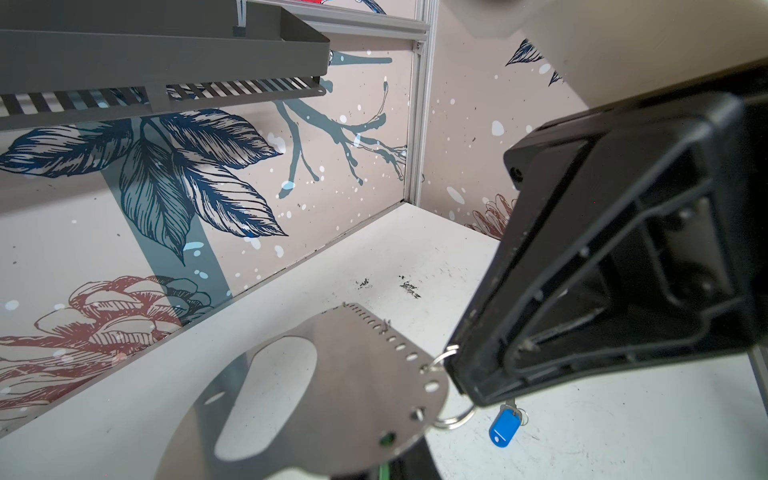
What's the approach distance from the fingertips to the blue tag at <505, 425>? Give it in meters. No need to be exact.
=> 0.14 m.
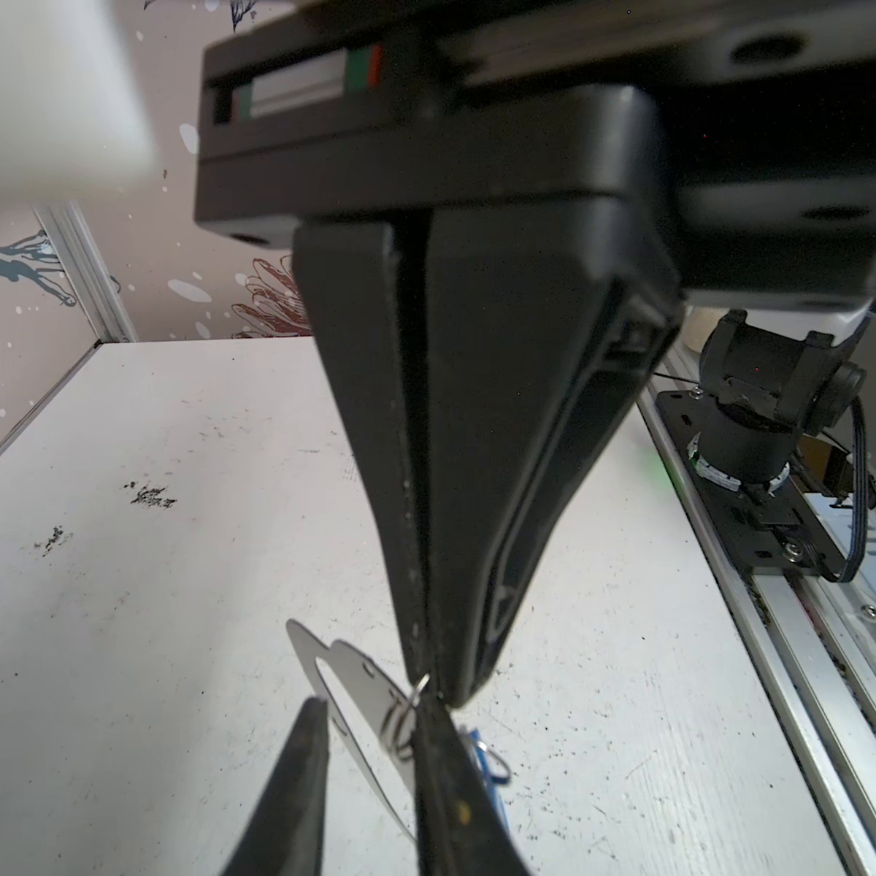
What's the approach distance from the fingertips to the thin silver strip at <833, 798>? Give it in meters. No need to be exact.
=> 0.09 m.
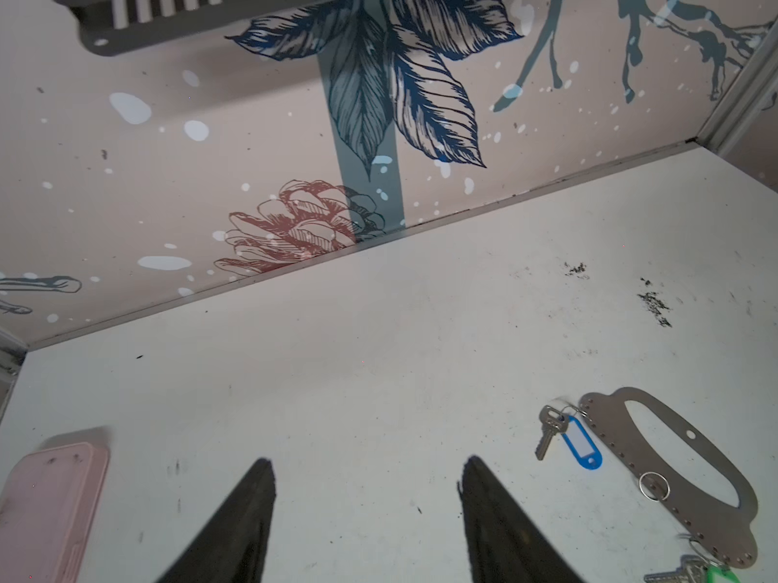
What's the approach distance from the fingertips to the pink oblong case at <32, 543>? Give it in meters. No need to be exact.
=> 0.11 m.
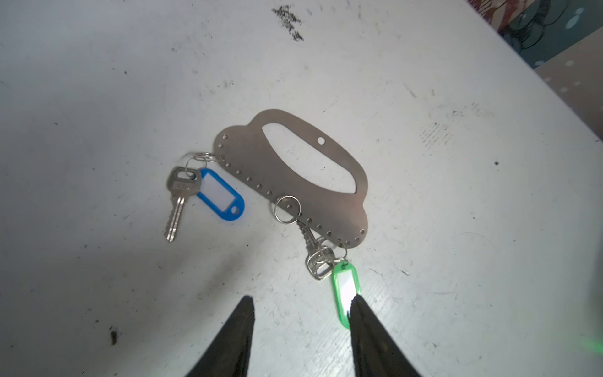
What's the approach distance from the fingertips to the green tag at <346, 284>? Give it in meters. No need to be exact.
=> 0.06 m.
